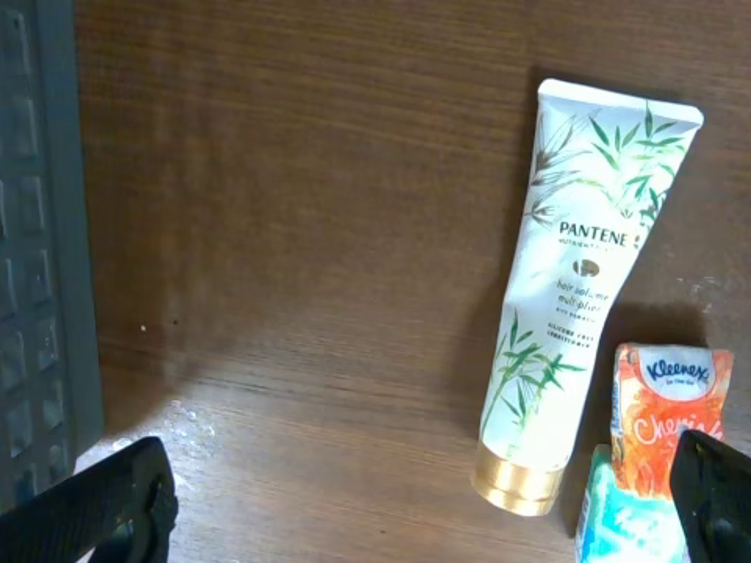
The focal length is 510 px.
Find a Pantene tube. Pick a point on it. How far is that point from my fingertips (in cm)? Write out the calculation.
Where the fingertips would meet: pixel (420, 462), depth ≈ 9.5 cm
Pantene tube: pixel (614, 138), depth ≈ 23.4 cm
Ahead = object depth - fingertip depth = 23.4 - 9.5 = 13.9 cm
Right of the fingertips ≈ 8.8 cm
Down from the fingertips ≈ -10.1 cm
Straight-line distance = √(ahead² + right² + down²) = √(13.9² + 8.8² + (-10.1)²) = 19.3 cm
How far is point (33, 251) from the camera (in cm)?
25.2
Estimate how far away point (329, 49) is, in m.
0.261
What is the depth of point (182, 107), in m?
0.278
